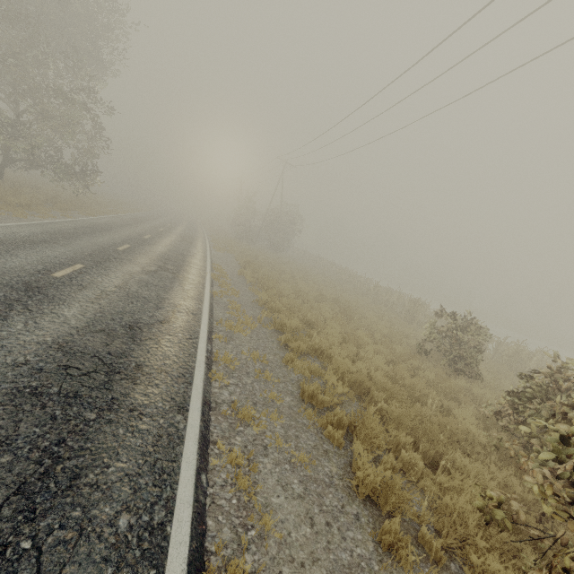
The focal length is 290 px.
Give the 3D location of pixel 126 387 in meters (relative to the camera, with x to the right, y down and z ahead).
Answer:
(-2.28, 1.43, 4.09)

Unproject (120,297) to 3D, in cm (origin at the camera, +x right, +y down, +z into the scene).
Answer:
(-406, 25, 700)

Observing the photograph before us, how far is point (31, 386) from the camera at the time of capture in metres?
3.50

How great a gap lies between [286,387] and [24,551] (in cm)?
432

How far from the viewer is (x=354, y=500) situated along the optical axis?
3.75 meters

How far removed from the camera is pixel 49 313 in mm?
5211

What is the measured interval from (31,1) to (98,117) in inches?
212

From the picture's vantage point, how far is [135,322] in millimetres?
6047

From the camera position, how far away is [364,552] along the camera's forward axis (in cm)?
312

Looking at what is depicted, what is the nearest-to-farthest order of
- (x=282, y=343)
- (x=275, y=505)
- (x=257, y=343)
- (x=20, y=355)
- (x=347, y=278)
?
(x=275, y=505)
(x=20, y=355)
(x=257, y=343)
(x=282, y=343)
(x=347, y=278)

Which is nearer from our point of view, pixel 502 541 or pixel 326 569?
pixel 326 569

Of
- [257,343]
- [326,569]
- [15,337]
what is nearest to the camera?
[326,569]

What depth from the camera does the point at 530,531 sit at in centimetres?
390

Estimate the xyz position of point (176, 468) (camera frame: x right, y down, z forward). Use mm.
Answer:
(-1222, 2003, 3166)

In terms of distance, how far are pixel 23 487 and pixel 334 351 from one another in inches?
268

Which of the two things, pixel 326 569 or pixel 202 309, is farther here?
pixel 202 309

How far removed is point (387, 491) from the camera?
12.2ft

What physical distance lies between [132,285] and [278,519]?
698 centimetres

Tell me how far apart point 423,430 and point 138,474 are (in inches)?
196

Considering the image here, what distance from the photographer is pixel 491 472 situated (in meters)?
4.92

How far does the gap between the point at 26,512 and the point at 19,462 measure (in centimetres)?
54

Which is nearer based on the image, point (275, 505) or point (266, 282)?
point (275, 505)

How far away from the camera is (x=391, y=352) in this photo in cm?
1041
